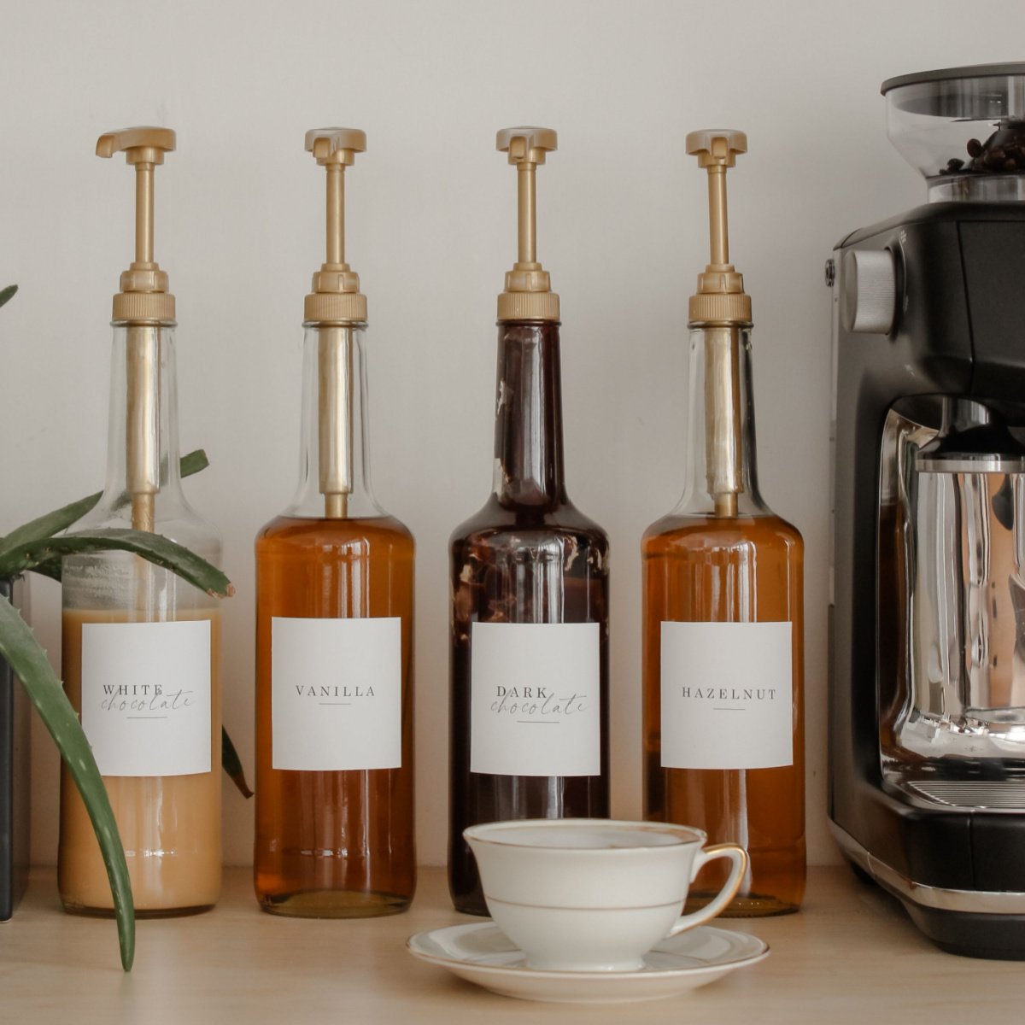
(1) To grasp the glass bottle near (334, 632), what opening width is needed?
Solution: 0.07 meters
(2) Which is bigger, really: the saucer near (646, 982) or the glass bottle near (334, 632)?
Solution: The glass bottle
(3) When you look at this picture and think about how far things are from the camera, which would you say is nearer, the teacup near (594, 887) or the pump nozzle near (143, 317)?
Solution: The teacup
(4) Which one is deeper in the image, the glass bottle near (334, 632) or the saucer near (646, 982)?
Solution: The glass bottle
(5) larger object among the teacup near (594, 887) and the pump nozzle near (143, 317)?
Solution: The pump nozzle
